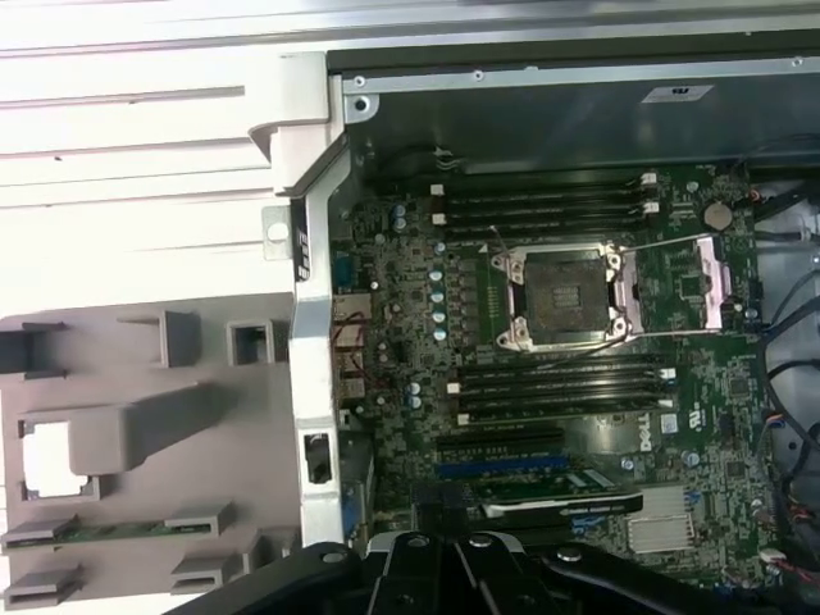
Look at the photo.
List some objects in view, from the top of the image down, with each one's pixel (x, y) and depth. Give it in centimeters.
black cable: [774, 205], 37.5 cm
black cable: [812, 305], 31.5 cm
green motherboard: [579, 359], 35.8 cm
black cable: [814, 431], 35.1 cm

